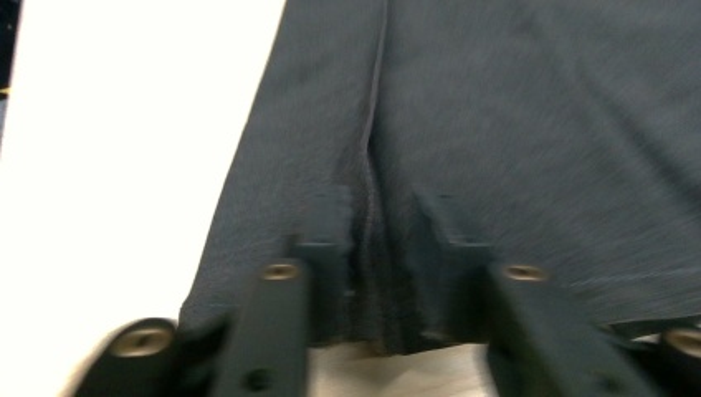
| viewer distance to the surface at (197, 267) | 4.8 in |
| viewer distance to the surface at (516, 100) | 6.1 in |
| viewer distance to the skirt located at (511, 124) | 5.7 in |
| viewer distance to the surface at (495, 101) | 6.1 in |
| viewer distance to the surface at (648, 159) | 5.0 in |
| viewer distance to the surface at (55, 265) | 5.6 in |
